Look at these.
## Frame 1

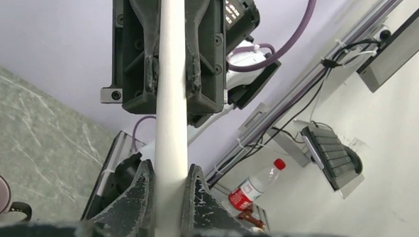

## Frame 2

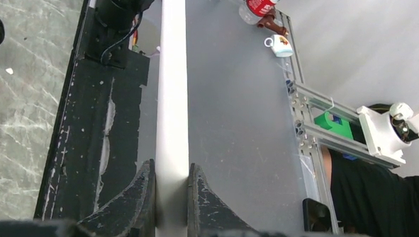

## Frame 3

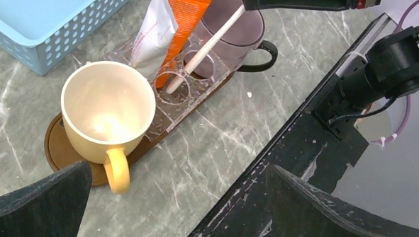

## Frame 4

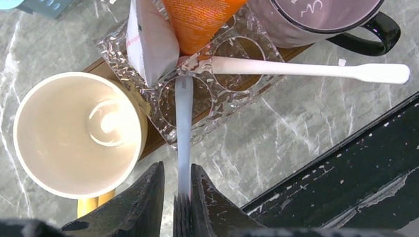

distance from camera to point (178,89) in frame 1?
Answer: The depth at point (178,89) in frame 1 is 12.1 centimetres.
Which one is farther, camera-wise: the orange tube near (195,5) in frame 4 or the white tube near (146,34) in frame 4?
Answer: Comparing the white tube near (146,34) in frame 4 and the orange tube near (195,5) in frame 4, the more distant object is the orange tube.
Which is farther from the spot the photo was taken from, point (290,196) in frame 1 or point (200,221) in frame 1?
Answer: Of point (290,196) in frame 1 and point (200,221) in frame 1, the one farther from the camera is point (290,196) in frame 1.
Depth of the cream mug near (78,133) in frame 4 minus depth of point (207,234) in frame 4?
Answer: The depth of the cream mug near (78,133) in frame 4 exceeds that of point (207,234) in frame 4 by 19.1 centimetres.
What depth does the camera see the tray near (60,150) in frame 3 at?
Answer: The camera is separated from the tray near (60,150) in frame 3 by 32.5 centimetres.
